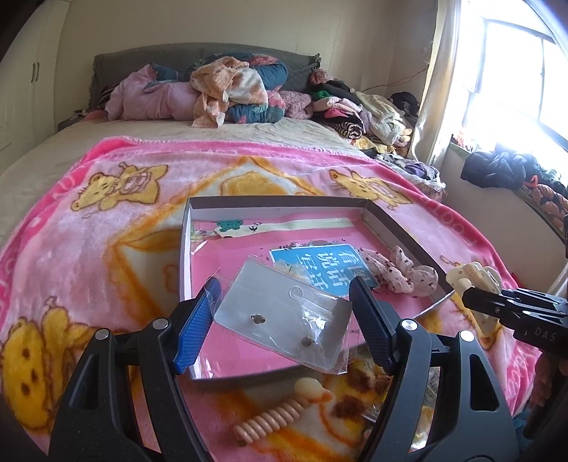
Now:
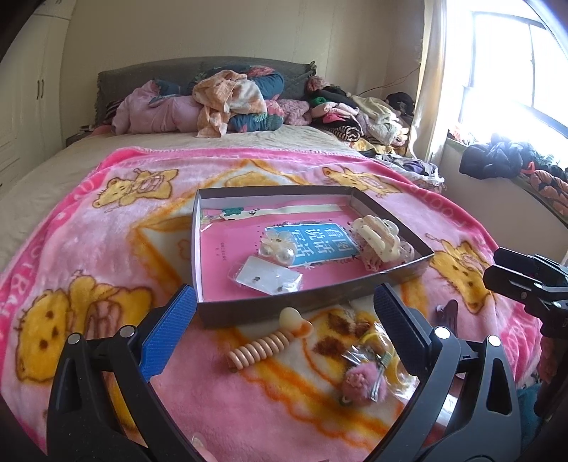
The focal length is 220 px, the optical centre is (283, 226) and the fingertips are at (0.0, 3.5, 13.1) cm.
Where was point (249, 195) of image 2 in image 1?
[250, 205]
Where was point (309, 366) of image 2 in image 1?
[326, 431]
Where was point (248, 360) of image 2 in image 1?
[258, 434]
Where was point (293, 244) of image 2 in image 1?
[304, 275]
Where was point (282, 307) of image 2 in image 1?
[297, 375]
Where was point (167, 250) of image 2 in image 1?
[150, 278]
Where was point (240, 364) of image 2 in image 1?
[249, 438]
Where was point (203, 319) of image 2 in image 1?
[199, 386]
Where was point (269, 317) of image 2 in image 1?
[279, 379]
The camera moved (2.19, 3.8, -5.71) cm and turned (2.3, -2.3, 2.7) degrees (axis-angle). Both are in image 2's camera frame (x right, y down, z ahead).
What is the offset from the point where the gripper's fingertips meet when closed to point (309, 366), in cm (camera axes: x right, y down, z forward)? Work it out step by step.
Match in image 1: (326, 431)
Lens distortion: too large to triangulate
Depth ≈ 15.7 cm
Right of the camera ≈ 2.2 cm
Down from the camera ≈ 11.9 cm
Offset = (right, down, depth) - fingertips = (2.2, 11.9, 15.7) - (0.0, 3.5, 13.1) = (2.2, 8.4, 2.6) cm
Between the fingers? no
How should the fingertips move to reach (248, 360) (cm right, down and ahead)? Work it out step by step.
Match in image 1: (258, 434)
Lens distortion: too large to triangulate
Depth ≈ 14.7 cm
Right of the camera ≈ -2.7 cm
Down from the camera ≈ 10.5 cm
Offset = (right, down, depth) - fingertips = (-2.7, 10.5, 14.7) - (0.0, 3.5, 13.1) = (-2.7, 7.0, 1.6) cm
Between the fingers? no
